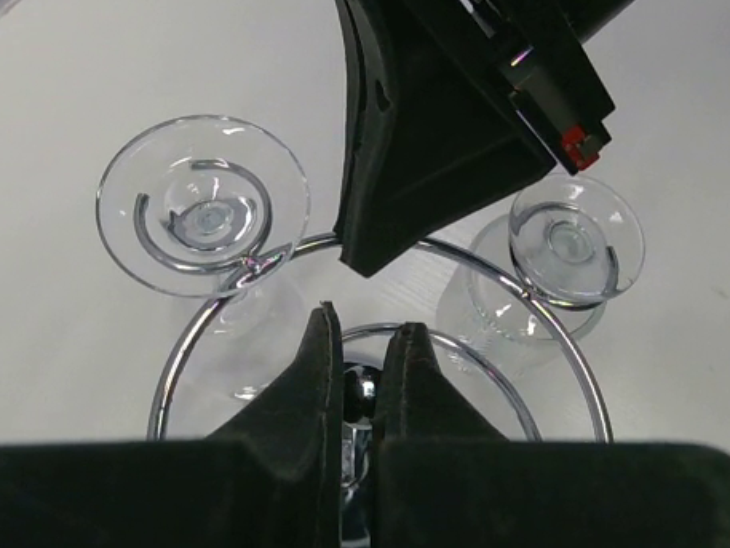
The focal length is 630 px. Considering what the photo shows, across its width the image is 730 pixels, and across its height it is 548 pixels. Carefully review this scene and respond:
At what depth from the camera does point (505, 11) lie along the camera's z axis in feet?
0.457

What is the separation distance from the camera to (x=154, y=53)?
20.73 inches

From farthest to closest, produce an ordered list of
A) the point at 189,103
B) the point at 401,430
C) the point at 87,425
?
the point at 189,103
the point at 87,425
the point at 401,430

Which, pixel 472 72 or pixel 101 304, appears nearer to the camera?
pixel 472 72

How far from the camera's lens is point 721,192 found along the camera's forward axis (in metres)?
0.496

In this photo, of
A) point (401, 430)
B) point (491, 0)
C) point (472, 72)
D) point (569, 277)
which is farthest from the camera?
point (569, 277)

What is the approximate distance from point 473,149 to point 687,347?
1.144 feet

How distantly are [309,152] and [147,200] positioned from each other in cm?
28.8

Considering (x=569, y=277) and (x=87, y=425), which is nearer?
(x=569, y=277)

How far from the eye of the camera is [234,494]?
0.038 m

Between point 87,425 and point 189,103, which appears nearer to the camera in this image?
point 87,425

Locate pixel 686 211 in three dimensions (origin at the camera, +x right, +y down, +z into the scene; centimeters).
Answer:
(26.3, -5.1, 49.0)

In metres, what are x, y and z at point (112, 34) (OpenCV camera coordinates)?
(-0.210, -0.201, 0.531)

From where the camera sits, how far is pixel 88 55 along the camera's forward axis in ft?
1.721

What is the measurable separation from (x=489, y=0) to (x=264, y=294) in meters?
0.346

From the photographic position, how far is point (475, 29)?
150 mm

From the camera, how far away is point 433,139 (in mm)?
187

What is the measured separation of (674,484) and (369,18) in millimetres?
138

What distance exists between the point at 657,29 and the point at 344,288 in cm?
37.9

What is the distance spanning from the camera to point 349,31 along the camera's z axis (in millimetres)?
177

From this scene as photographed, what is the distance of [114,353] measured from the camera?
0.447m

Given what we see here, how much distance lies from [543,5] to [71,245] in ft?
1.383

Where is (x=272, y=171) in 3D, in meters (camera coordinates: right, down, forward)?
(-0.033, -0.037, 0.229)
